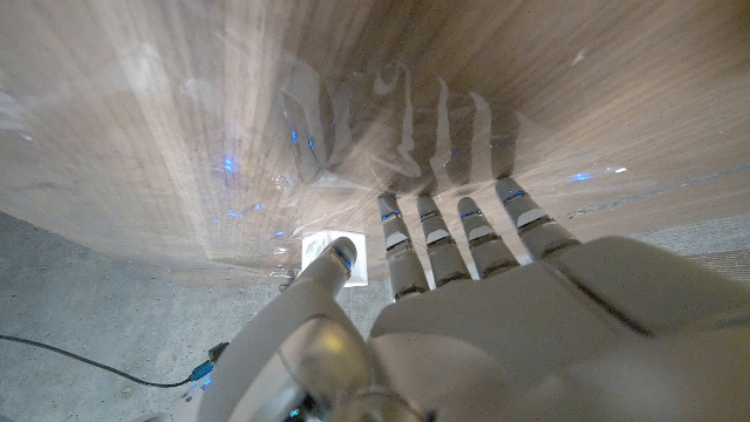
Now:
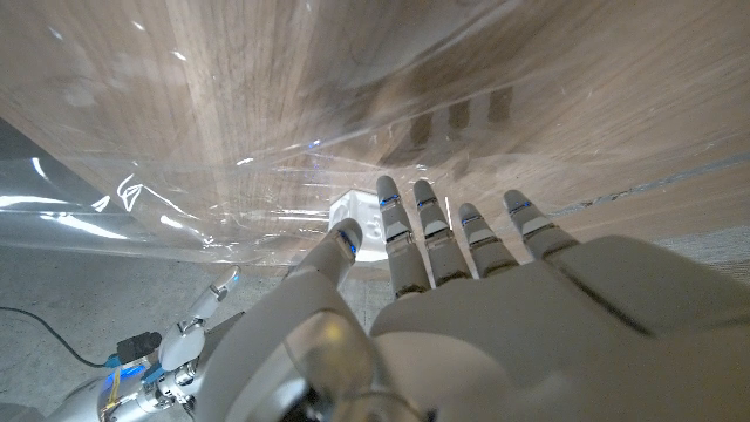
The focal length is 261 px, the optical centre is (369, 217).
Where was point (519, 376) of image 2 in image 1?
on the gripper
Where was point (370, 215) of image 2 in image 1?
hidden
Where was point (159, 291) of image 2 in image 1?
[134, 311]
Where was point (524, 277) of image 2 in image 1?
on the gripper
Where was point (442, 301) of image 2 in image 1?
on the gripper
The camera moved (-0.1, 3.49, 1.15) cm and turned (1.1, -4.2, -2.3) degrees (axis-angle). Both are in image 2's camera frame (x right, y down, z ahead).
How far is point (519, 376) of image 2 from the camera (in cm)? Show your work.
Match in image 1: it moves with the camera, so can't triangulate
Depth by eye ≈ 4.9 cm
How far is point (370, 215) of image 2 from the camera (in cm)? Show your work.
Match in image 1: hidden, so can't triangulate
Depth by eye ≈ 24.3 cm
